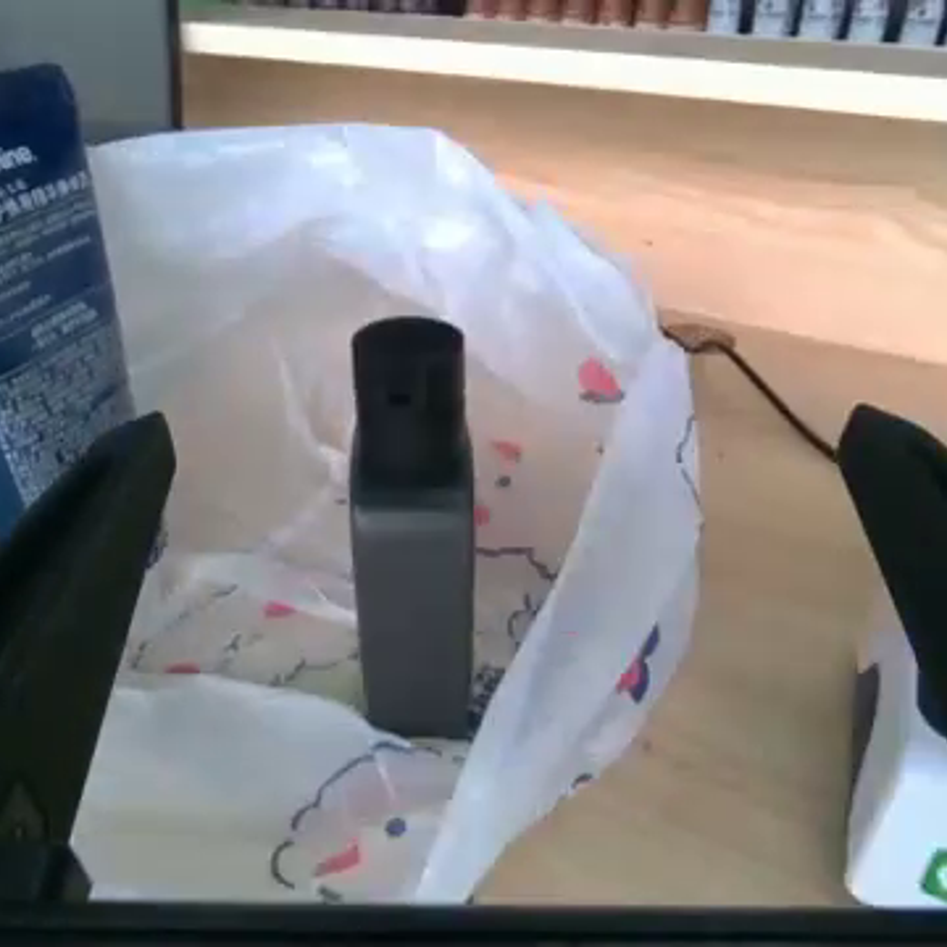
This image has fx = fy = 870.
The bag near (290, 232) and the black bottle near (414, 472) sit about 154 millimeters from each other.
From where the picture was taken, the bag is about 358 millimeters away.
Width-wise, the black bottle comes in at 35 millimeters.
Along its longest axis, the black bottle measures 140 millimeters.
